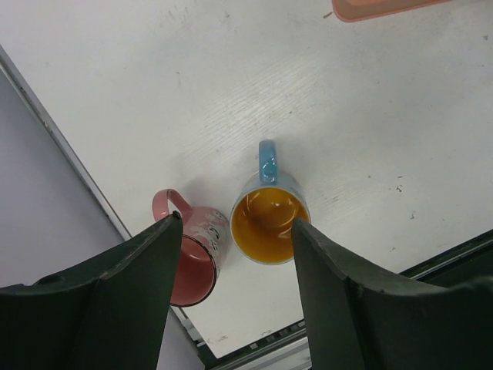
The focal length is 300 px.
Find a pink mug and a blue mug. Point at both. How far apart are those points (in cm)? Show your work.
Pink mug: pixel (206, 227), depth ≈ 35.7 cm
Blue mug: pixel (271, 200), depth ≈ 40.6 cm
Gap in the image plane ≈ 8.7 cm
Depth gap = 40.6 - 35.7 = 4.9 cm
Straight-line distance = sqrt(gap in the image plane^2 + depth gap^2) = sqrt(8.7^2 + 4.9^2) = 10.0 cm
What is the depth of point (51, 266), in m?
0.372
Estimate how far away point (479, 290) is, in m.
0.033
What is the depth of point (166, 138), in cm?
42.0
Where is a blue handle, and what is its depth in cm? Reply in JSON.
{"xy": [267, 158], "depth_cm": 31.2}
